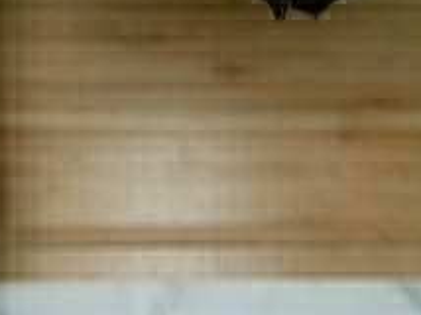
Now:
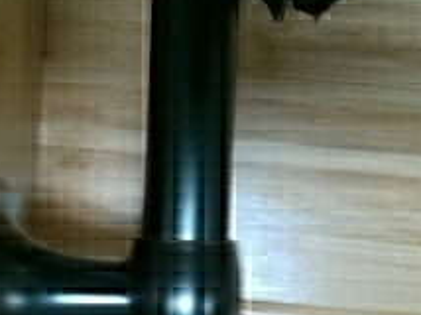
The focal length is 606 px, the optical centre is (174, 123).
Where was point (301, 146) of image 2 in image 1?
[65, 113]
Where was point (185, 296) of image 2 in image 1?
out of view
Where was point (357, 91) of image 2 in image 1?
[101, 70]
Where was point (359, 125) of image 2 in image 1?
[104, 94]
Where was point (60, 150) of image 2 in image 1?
out of view
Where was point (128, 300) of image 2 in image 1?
out of view
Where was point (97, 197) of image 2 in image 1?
out of view
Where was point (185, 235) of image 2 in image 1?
out of view
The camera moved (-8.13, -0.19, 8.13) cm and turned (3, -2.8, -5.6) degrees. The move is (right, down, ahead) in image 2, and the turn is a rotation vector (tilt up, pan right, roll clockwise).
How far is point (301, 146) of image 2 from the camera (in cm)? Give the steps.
Same point in image 1: (65, 113)
Lens distortion: small
With the camera's turn undone = (65, 113) rotated by (-3, 2.8, 5.6) degrees = (95, 136)
Disparity in x = 95 - 301 = -206 px
Pixels from centre = 95 - 174 = -79 px
Depth = (focal length * move right - pixels from centre * move ahead) / disparity = (606 * (-8.13) - (-79) * 8.13) / (-206) = (-4926.78 - (-642.27)) / (-206) = -4284.51 / (-206) = 20.8 cm
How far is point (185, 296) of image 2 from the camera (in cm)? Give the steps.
Same point in image 1: out of view, so can't triangulate
Estimated depth ~ 13.6 cm
